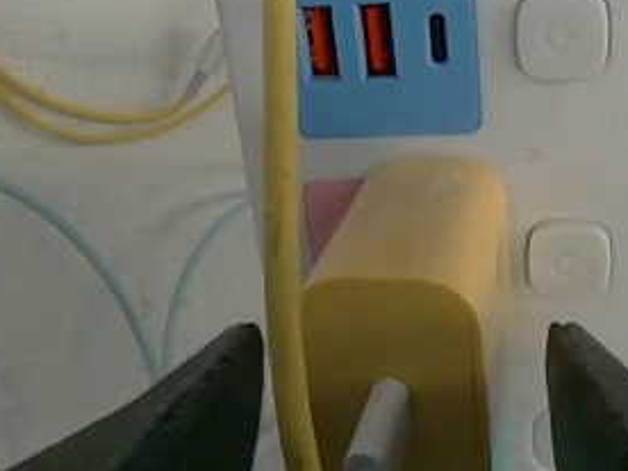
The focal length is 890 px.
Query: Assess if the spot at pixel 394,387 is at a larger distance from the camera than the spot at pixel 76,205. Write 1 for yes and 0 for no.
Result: 0
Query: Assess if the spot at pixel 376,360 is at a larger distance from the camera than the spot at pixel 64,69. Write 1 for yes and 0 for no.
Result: 0
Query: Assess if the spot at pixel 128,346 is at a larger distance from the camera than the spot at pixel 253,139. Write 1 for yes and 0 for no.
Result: 1
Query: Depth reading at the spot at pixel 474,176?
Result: 14.7 centimeters
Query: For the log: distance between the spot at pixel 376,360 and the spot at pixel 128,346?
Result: 19.9 centimeters
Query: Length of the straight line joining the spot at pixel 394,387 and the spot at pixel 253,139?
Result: 6.0 centimeters
